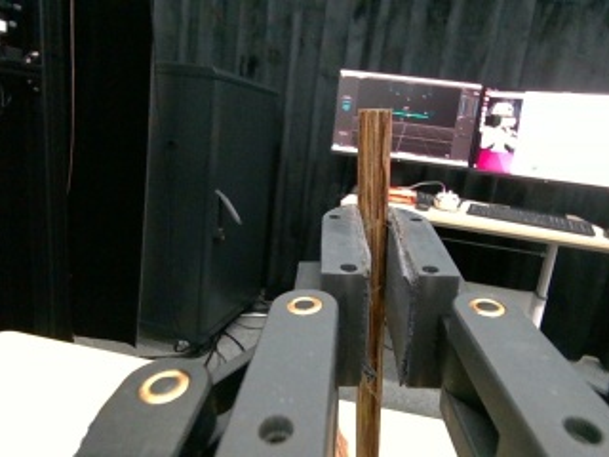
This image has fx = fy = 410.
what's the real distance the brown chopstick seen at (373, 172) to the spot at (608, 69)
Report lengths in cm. 223 cm
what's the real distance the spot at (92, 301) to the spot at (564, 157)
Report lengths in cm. 188 cm
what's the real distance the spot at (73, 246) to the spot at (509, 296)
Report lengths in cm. 175 cm
